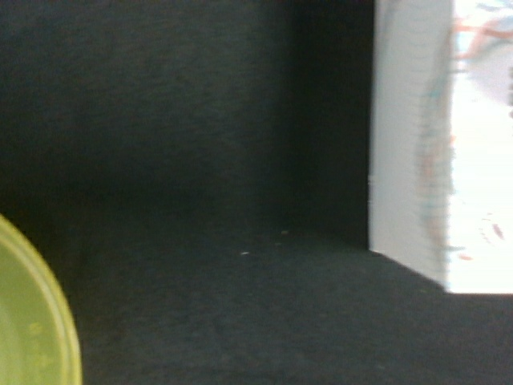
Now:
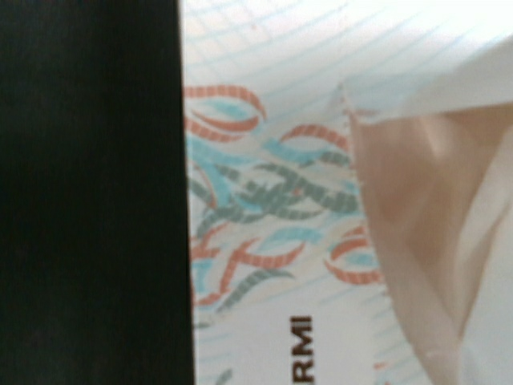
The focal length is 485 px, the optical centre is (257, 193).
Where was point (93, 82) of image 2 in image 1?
out of view
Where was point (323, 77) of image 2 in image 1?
out of view
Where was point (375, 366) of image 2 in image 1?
out of view
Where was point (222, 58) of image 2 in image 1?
out of view
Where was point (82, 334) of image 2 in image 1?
[256, 174]
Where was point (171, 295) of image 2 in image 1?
[324, 148]
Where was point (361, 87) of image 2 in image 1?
out of view
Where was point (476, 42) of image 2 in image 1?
out of view
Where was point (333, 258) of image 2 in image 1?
out of view
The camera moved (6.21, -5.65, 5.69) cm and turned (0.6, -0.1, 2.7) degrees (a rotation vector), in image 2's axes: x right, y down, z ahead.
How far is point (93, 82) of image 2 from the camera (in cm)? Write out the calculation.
In image 1: out of view, so can't triangulate
Estimated depth ≈ 17.4 cm
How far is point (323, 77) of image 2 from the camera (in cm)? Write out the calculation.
In image 1: out of view, so can't triangulate
Estimated depth ≈ 7.8 cm
